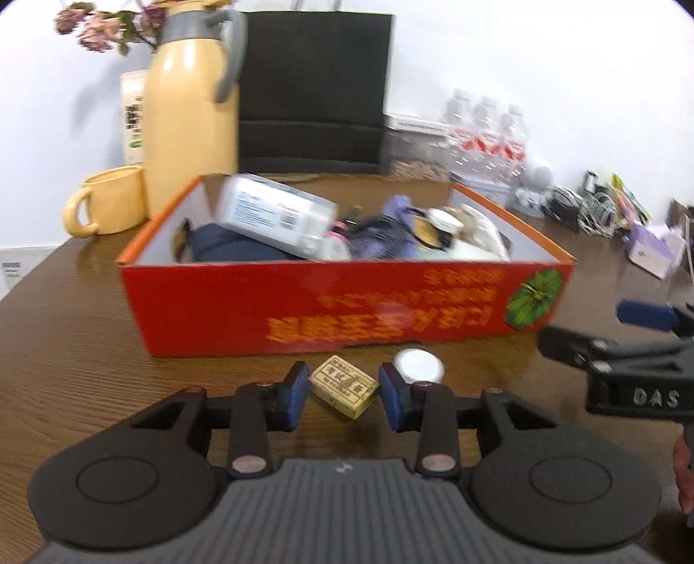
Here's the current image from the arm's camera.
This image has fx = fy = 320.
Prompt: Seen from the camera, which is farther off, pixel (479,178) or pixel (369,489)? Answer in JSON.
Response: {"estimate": "pixel (479,178)"}

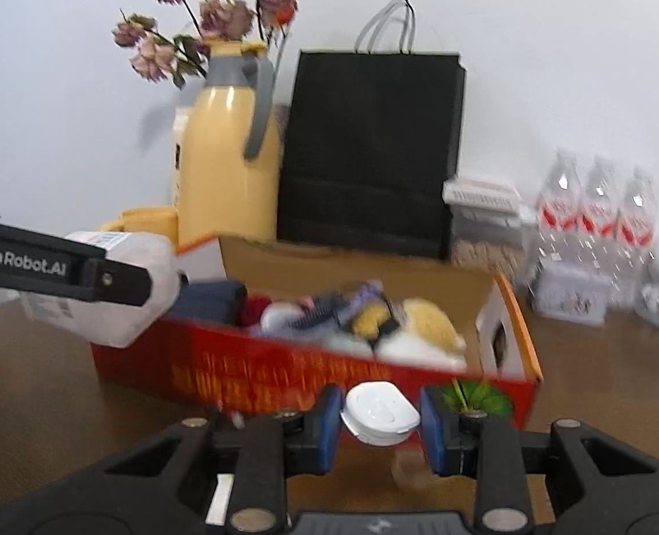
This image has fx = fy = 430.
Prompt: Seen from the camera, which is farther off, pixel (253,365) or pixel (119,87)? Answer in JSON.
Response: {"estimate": "pixel (119,87)"}

